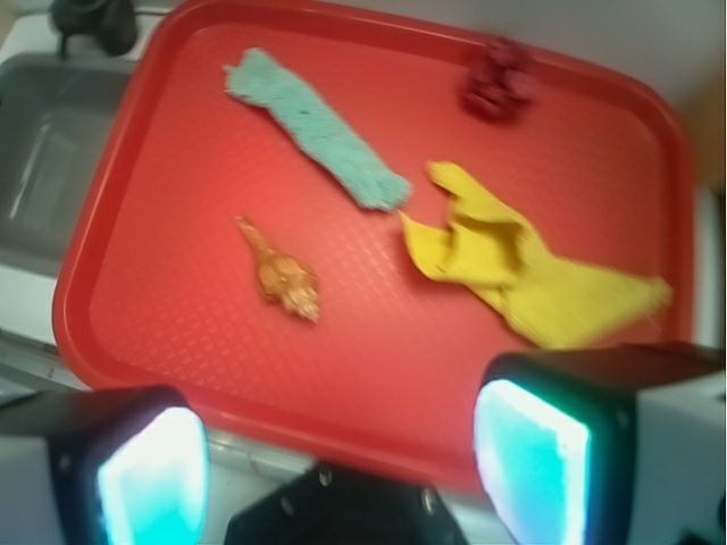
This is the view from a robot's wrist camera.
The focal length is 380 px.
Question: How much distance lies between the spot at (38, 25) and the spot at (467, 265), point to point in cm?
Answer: 38.6 cm

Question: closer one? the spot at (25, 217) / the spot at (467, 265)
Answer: The spot at (467, 265)

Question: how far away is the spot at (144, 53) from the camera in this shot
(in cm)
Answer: 25.1 cm

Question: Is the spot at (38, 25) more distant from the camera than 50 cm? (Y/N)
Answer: N

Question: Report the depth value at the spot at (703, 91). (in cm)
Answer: 23.7 cm

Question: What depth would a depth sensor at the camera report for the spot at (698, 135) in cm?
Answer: 24.4 cm

